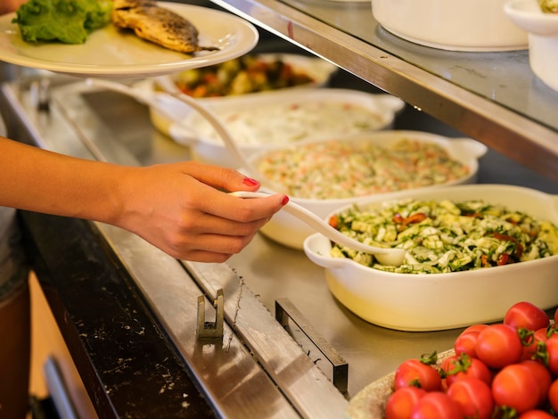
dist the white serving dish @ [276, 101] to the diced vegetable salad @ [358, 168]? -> Approximately 1.1 feet.
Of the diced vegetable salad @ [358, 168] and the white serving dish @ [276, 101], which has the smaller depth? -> Looks like the diced vegetable salad.
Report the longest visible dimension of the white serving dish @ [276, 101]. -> That's around 1.1 feet.
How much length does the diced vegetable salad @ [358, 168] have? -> Roughly 0.9 feet at its longest.
